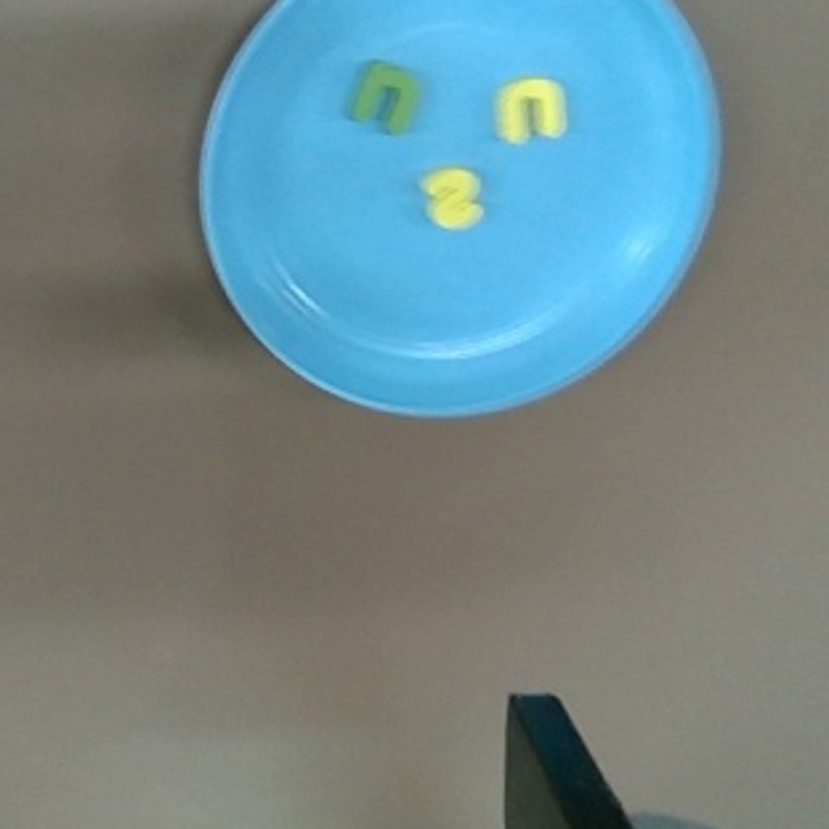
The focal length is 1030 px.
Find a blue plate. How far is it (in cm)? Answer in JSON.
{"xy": [460, 171], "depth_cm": 40.7}
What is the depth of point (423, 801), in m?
0.565
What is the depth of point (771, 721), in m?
0.555
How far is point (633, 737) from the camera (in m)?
0.553
